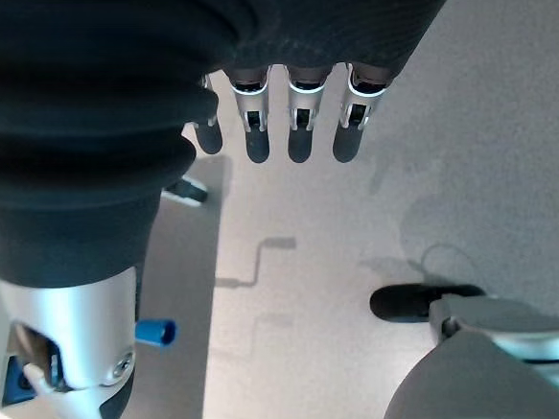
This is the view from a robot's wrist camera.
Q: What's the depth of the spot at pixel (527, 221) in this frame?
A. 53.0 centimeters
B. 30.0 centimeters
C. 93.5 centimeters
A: A
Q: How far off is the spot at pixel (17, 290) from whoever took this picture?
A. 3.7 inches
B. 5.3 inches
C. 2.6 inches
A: C
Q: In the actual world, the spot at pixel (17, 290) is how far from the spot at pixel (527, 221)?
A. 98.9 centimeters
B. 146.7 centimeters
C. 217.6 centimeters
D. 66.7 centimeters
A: D
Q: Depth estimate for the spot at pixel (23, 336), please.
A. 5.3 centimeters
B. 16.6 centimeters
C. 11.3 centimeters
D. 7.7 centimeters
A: D
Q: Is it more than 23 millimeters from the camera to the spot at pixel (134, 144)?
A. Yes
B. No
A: A
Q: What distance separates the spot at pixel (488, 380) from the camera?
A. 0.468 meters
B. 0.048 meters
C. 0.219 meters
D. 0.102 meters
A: C
